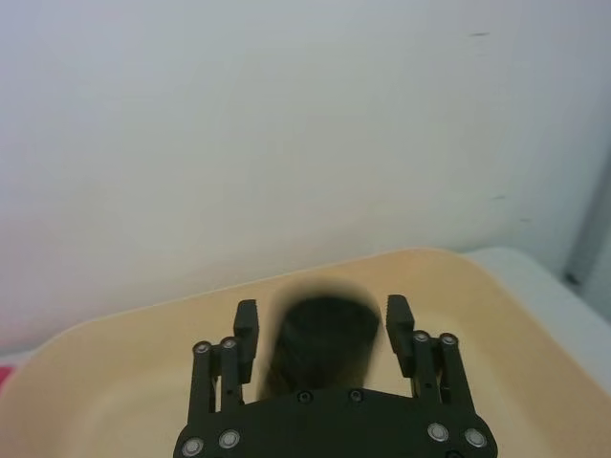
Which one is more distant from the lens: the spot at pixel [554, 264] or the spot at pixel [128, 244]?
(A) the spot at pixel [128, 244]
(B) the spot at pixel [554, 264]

(B)

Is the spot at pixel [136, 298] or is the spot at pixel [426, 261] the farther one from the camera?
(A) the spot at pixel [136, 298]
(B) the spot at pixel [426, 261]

(A)

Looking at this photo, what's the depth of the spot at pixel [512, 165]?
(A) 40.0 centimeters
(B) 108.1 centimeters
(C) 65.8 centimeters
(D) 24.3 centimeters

(A)

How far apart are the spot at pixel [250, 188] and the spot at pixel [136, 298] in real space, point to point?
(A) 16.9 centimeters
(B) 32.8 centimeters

(A)

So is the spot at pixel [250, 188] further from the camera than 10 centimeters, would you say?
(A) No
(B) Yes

(B)

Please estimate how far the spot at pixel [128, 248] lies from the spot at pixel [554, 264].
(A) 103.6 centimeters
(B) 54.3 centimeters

(B)

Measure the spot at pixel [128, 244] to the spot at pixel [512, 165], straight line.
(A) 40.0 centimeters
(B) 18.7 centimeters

(A)

